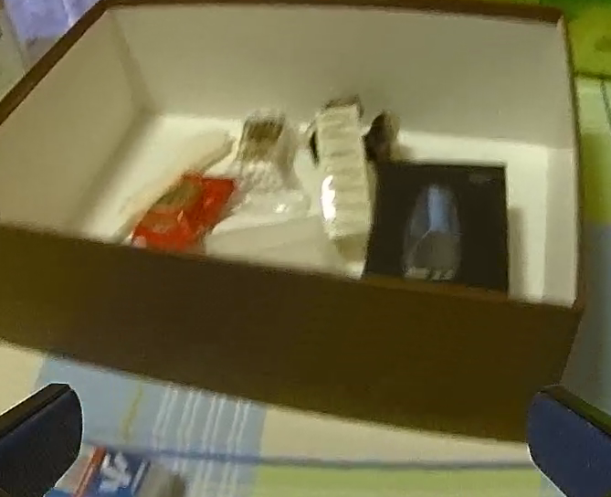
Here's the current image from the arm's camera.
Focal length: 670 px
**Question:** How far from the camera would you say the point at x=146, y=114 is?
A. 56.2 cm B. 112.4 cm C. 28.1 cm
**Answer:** A

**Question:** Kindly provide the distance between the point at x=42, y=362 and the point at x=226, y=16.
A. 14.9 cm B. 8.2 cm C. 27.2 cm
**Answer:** C

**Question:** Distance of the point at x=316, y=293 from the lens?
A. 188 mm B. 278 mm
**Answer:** B

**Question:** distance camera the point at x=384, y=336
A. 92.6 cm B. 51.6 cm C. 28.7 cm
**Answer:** C

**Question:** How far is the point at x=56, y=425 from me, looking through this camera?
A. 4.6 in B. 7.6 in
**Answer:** A

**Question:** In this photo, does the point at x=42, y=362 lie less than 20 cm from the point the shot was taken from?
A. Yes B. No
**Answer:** B

